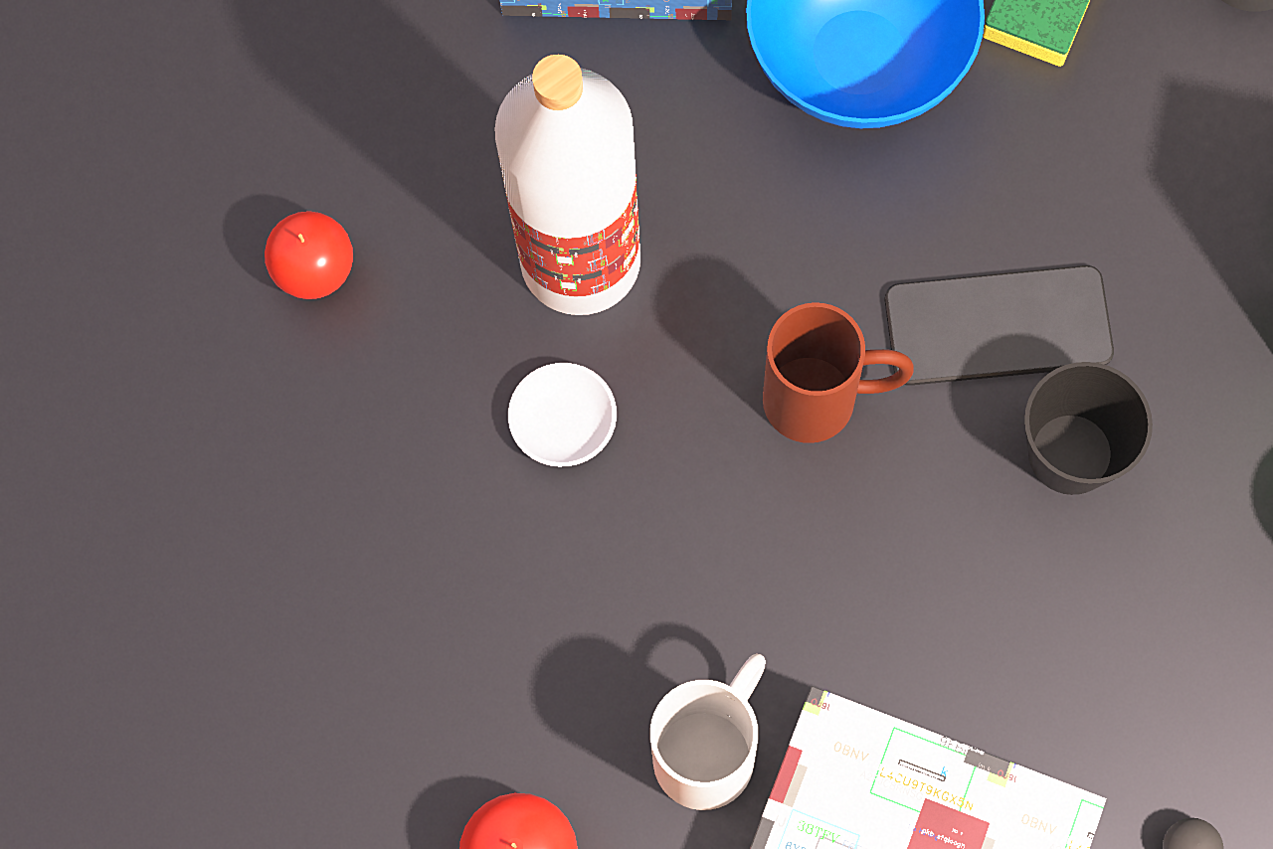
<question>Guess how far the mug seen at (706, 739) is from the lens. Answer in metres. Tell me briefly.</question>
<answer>The mug seen at (706, 739) sits about 1.63 metres away.</answer>
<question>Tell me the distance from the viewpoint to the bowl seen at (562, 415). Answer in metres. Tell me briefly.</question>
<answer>Close to 1.70 metres.</answer>
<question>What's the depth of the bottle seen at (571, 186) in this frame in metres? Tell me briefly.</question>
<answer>About 1.50 metres.</answer>
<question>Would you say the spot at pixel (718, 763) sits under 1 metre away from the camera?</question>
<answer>Nope</answer>
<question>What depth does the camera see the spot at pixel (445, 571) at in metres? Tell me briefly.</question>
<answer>Looks like 1.68 metres.</answer>
